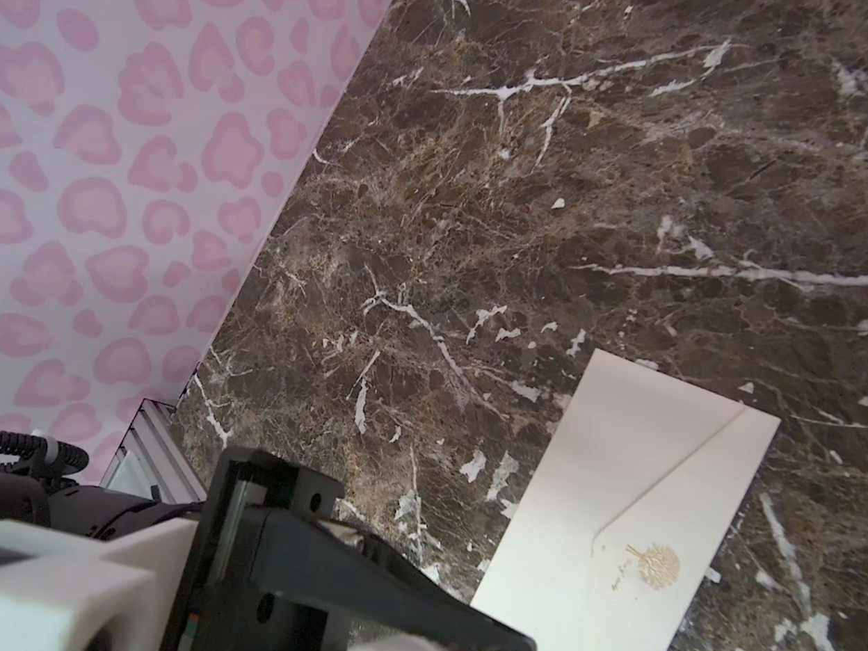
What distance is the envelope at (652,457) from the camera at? 29 centimetres
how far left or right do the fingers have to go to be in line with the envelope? 16 centimetres right
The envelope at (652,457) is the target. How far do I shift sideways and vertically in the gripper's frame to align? 16 centimetres right and 10 centimetres down
